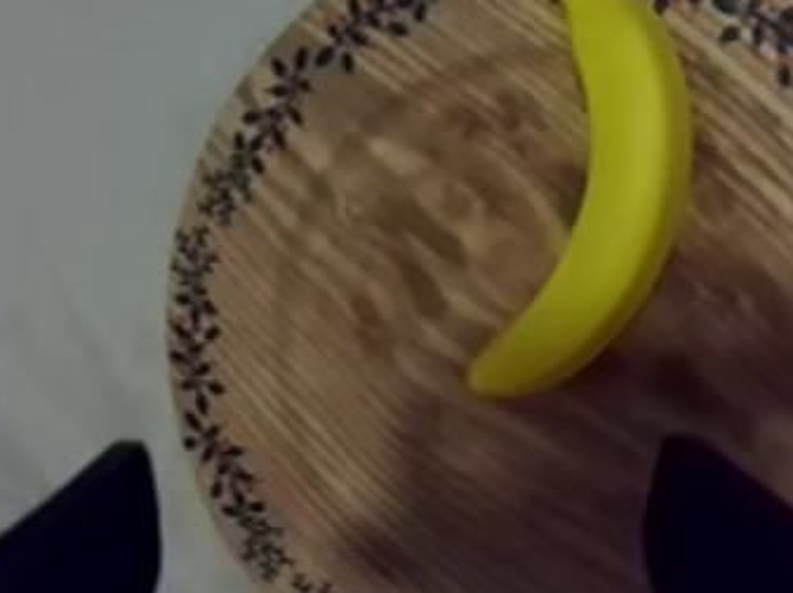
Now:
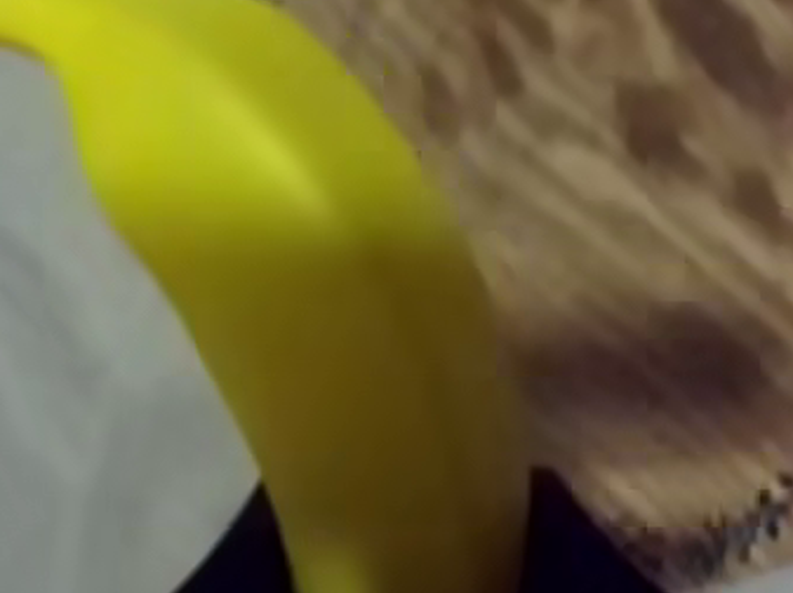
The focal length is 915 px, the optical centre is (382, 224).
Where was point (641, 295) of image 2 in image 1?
[581, 482]
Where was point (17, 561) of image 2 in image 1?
out of view
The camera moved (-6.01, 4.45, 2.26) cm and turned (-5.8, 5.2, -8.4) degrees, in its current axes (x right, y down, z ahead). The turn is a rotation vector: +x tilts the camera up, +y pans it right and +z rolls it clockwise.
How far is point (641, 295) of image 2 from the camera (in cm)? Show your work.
In image 1: (581, 482)
Lens distortion: too large to triangulate
Depth ≈ 31.3 cm
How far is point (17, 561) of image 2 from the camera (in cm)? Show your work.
In image 1: out of view, so can't triangulate
Depth ≈ 43.7 cm
